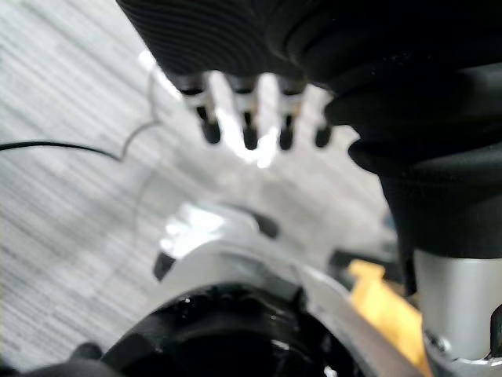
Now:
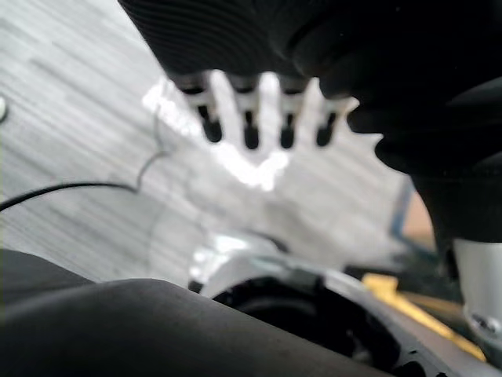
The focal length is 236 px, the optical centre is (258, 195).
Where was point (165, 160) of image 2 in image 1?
[158, 127]
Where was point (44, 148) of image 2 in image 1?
[31, 100]
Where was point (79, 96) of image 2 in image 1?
[71, 46]
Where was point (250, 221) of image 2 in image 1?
[243, 197]
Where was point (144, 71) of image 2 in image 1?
hidden
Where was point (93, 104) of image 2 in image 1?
[86, 56]
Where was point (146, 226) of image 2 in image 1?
[135, 192]
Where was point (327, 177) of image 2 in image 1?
[327, 159]
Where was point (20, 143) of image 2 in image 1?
[7, 92]
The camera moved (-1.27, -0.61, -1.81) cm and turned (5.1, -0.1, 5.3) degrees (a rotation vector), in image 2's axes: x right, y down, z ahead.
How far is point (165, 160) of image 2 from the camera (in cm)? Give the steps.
In image 1: (158, 127)
Lens distortion: small
Without the rotation = (158, 127) rotated by (-5.1, 0.1, -5.3) degrees = (156, 158)
Shift in x = 156 - 165 = -9 px, too small to triangulate
Depth by eye ≈ 57.6 cm
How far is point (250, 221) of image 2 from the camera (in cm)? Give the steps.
In image 1: (243, 197)
Lens distortion: small
Without the rotation = (243, 197) rotated by (-5.1, 0.1, -5.3) degrees = (245, 219)
Shift in x = 245 - 250 = -5 px, too small to triangulate
Depth by eye ≈ 57.1 cm
